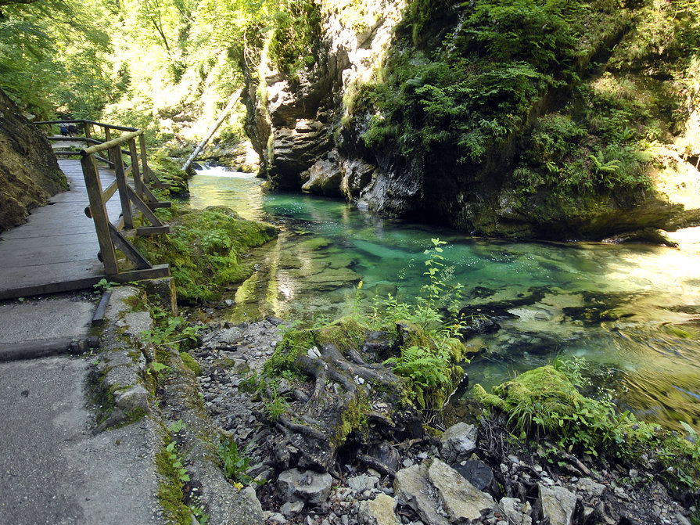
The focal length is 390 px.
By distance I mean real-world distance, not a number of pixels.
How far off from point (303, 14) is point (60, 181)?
13.0 m

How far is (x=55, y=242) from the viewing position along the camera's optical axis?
5.66 meters

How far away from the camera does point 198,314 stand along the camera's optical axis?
246 inches

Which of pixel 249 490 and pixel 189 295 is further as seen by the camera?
pixel 189 295

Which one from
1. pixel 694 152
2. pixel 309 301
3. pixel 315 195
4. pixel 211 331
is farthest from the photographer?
pixel 315 195

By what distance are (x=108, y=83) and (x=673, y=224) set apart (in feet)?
73.0

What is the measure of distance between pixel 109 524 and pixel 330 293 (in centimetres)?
543

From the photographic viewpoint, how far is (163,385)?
11.6 ft

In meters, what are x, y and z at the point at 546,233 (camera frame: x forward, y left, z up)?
(10.65, -5.68, 0.84)

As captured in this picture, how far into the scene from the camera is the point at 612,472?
10.7 feet

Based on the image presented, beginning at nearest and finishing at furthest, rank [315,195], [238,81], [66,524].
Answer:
[66,524]
[315,195]
[238,81]

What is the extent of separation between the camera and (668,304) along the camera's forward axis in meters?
6.60

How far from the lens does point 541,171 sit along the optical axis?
10.2m

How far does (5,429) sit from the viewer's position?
2.73m

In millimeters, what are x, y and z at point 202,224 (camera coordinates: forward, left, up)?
(8755, 3124, 839)

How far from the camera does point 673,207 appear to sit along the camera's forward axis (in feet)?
31.3

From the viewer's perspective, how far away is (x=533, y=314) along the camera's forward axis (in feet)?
21.2

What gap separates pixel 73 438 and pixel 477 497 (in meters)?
2.75

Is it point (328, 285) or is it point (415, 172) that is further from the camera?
point (415, 172)

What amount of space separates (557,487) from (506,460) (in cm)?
45

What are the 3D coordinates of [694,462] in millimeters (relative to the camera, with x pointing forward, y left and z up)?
(3148, -2962, -1718)

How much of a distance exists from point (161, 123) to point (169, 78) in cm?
537

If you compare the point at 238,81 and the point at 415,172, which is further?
the point at 238,81
